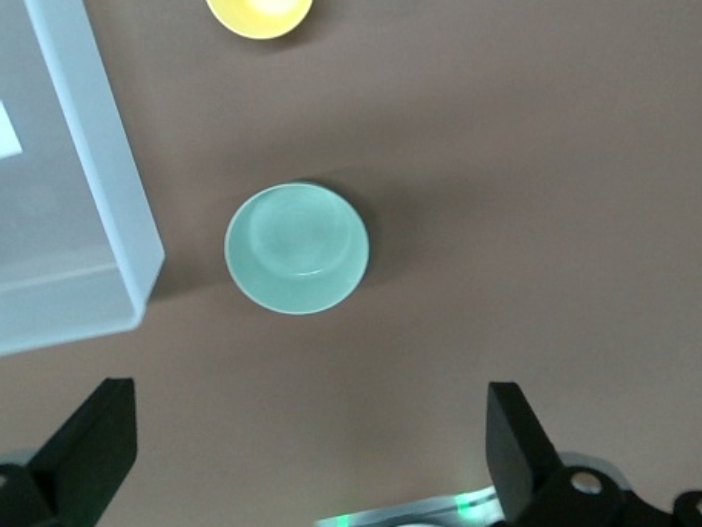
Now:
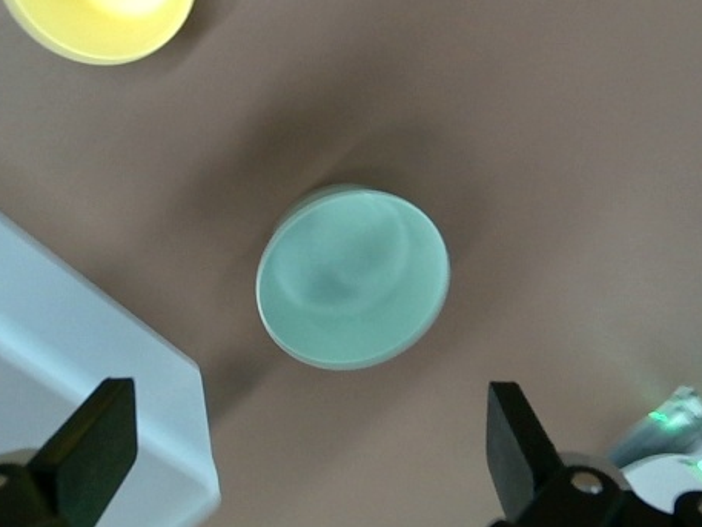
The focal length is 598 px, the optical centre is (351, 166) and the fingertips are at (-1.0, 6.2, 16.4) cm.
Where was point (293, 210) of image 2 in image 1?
[286, 182]
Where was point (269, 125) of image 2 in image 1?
[303, 122]
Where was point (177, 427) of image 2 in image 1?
[137, 276]
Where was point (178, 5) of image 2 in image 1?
[289, 20]
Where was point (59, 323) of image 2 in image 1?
[109, 167]
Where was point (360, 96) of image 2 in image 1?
[368, 137]
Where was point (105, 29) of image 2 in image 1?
[239, 10]
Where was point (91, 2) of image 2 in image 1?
out of view
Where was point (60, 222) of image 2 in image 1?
[141, 108]
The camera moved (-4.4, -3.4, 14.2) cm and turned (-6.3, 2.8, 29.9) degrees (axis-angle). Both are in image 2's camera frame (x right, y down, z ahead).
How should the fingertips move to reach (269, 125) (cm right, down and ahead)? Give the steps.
Match in image 1: (303, 122)
Lens distortion: small
With the camera's turn undone = (303, 122) rotated by (6.3, -2.8, -29.9) degrees = (241, 96)
Shift in y = 96 - 125 = -29 px
Pixels from centre = 96 - 166 = -70 px
Depth = (focal length * move down - pixels from centre * move ahead) / shift = (598 * (-3.4) - (-70) * 14.2) / (-29) = (-2033.2 - (-994)) / (-29) = -1039.2 / (-29) = 35.8 cm
Right of the camera = (x - centre x) * depth / focal length = (269 - 351) * 35.8 / 598 = -4.9 cm
Down from the camera = (y - centre y) * depth / focal length = (125 - 166) * 35.8 / 598 = -2.5 cm
Offset = (right, down, depth) - fingertips = (-4.9, -2.5, 35.8) - (-1.0, 6.2, 16.4) = (-3.9, -8.7, 19.4) cm
Between the fingers? no
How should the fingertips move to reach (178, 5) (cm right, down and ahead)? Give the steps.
Match in image 1: (289, 20)
Lens distortion: small
With the camera's turn undone = (289, 20) rotated by (6.3, -2.8, -29.9) degrees = (174, 10)
Shift in y = 10 - 5 = 5 px, too small to triangulate
Depth by eye ≈ 27.7 cm
Right of the camera = (x - centre x) * depth / focal length = (178 - 351) * 27.7 / 598 = -8.0 cm
Down from the camera = (y - centre y) * depth / focal length = (5 - 166) * 27.7 / 598 = -7.5 cm
Offset = (right, down, depth) - fingertips = (-8.0, -7.5, 27.7) - (-1.0, 6.2, 16.4) = (-7.0, -13.7, 11.3) cm
Between the fingers? no
